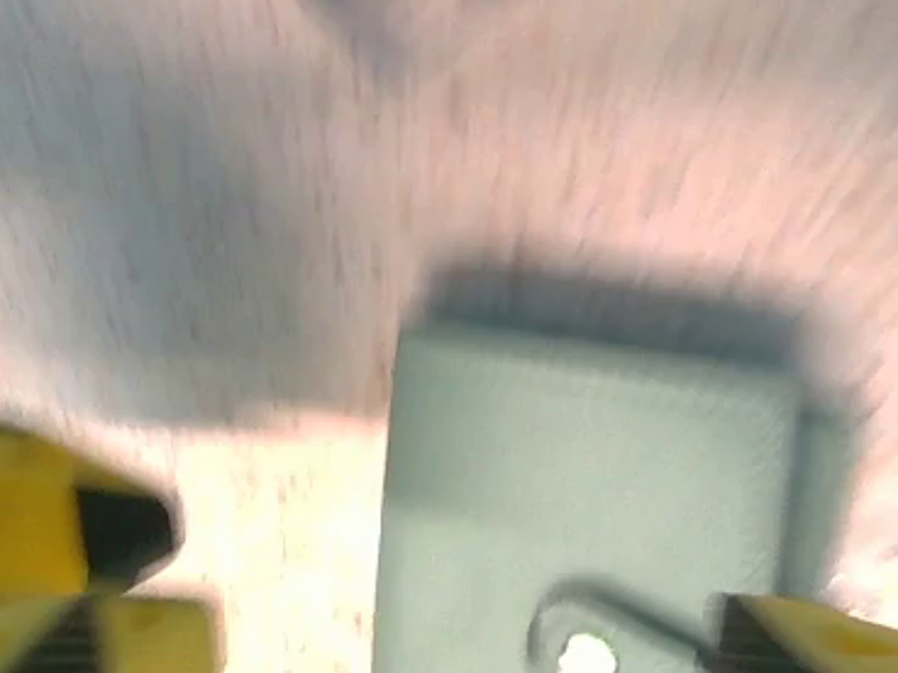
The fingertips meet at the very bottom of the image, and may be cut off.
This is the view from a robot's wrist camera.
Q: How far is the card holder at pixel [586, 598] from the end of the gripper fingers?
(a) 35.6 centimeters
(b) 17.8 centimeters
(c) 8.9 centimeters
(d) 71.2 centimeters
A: c
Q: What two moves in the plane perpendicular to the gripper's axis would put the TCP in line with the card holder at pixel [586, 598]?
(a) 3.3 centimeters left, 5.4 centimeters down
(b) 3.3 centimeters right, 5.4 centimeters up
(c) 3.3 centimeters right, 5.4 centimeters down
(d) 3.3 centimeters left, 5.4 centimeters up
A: c
